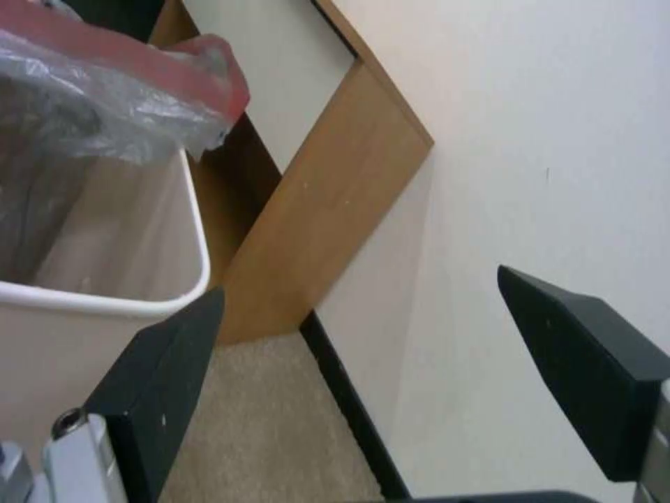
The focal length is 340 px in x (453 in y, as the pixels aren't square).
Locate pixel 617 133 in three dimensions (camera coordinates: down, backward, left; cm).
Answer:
(-14.9, -55.5, -46.7)

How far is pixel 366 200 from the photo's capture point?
65.0 centimetres

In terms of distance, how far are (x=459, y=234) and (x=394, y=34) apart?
36.7 cm

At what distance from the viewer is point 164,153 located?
284 millimetres

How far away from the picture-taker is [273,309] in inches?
27.74

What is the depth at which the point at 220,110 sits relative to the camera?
0.981 ft

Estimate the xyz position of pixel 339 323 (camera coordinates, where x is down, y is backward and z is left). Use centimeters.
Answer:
(12.4, -81.3, -1.1)

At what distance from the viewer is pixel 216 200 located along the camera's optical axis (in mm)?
765

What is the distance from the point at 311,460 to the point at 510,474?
0.371 m

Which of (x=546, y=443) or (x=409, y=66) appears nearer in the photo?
(x=546, y=443)

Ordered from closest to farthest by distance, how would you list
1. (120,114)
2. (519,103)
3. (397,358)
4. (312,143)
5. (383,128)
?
(120,114) < (312,143) < (383,128) < (519,103) < (397,358)

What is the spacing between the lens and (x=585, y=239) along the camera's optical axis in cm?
57.1

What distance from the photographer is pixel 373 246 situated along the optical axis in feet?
2.530

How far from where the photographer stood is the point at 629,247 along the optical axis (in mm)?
542

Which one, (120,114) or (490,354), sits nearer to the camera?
(120,114)

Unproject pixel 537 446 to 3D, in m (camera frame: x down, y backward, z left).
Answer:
(0.255, -0.598, -0.359)

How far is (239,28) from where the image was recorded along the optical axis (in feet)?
1.698

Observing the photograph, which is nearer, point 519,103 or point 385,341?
point 519,103

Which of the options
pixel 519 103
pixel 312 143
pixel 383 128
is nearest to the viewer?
pixel 312 143

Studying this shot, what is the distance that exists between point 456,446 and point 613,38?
608mm

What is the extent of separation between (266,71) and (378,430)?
0.590 metres

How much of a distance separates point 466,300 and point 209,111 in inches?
21.53
